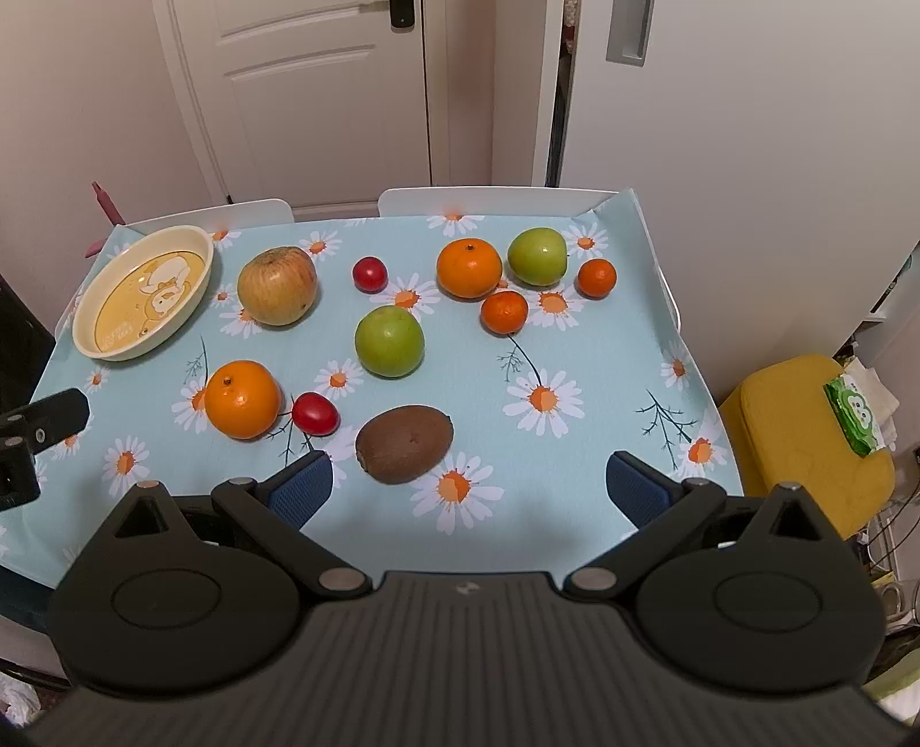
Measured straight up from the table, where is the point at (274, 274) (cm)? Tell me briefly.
Its height is 5.9 cm.

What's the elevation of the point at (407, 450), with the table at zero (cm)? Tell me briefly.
It's 3.5 cm up.

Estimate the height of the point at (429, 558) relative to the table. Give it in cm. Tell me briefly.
Its height is 0.0 cm.

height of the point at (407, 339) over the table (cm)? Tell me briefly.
Its height is 3.7 cm.

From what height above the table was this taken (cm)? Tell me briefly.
The camera is at 28.8 cm.

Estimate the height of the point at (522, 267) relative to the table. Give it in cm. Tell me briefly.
It's 2.5 cm up.

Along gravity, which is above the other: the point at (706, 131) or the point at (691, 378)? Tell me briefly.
It's the point at (706, 131).

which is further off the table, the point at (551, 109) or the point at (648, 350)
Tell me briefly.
The point at (551, 109) is higher.

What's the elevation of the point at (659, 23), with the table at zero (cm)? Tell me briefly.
Its height is 23.4 cm.

